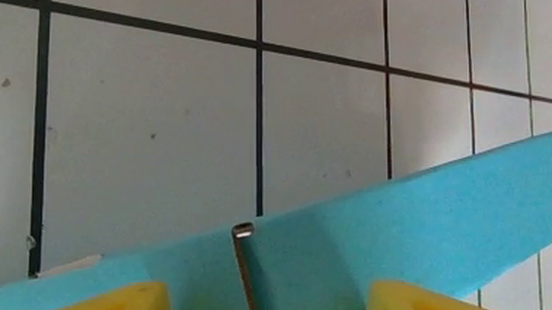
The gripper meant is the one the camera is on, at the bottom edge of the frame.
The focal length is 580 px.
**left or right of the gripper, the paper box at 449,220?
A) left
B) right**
B)

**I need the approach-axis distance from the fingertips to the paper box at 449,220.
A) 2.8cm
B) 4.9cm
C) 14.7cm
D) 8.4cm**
A)

